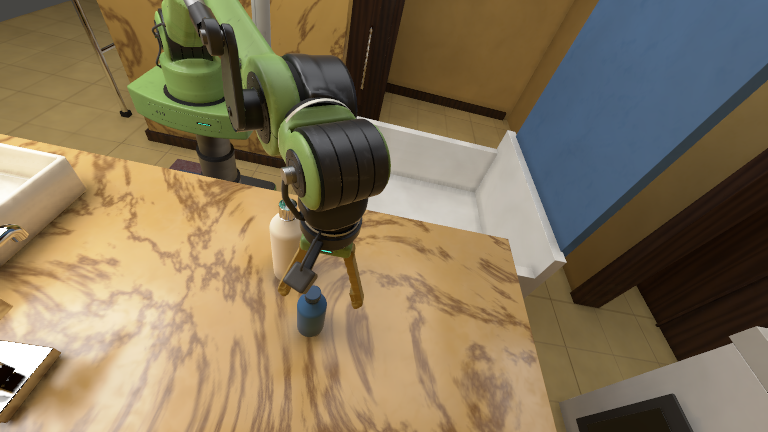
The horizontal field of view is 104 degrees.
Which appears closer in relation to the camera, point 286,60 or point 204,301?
point 286,60

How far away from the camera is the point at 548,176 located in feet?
4.607

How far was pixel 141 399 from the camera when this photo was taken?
0.492 m

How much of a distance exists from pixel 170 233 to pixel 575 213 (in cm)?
132.8

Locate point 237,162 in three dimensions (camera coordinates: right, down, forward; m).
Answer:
(-1.055, -0.385, 2.191)

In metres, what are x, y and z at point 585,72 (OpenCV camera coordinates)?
(0.858, -0.611, 1.296)

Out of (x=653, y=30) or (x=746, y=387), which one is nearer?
(x=746, y=387)

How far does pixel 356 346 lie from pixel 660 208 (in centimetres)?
178.0

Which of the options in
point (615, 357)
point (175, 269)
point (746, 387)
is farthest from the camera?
point (615, 357)

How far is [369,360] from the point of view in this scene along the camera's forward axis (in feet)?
1.985

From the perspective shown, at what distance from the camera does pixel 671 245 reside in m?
1.506

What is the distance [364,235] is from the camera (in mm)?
812

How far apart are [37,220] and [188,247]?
0.285 meters

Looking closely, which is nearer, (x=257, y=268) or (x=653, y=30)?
(x=257, y=268)

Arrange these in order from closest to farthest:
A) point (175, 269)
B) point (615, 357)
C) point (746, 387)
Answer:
point (175, 269), point (746, 387), point (615, 357)

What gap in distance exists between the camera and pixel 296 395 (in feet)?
1.773

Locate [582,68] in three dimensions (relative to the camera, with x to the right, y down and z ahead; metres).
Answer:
(0.862, -0.640, 1.321)

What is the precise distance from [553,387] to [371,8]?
2.648m

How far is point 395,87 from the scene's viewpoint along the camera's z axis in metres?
3.365

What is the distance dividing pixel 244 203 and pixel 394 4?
6.751 ft

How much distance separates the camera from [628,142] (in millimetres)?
1009

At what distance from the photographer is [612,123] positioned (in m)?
1.093

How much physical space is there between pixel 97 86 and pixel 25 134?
690 millimetres
